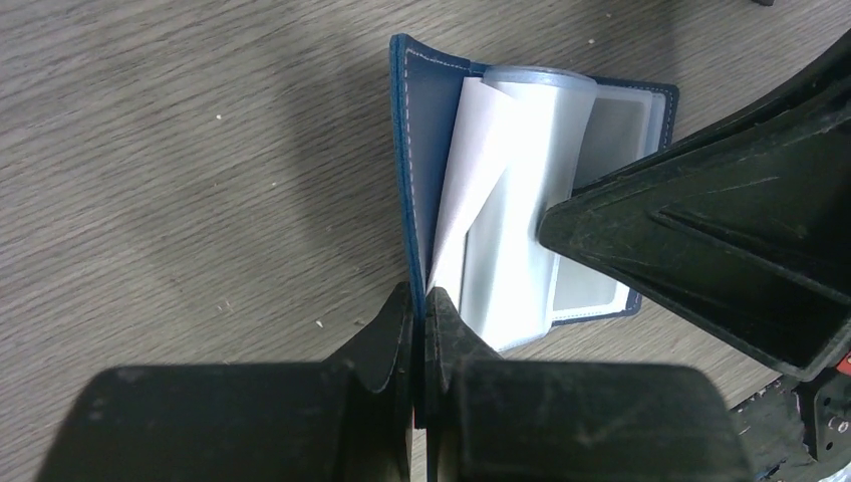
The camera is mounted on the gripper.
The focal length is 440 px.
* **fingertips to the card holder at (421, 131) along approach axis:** 2 centimetres
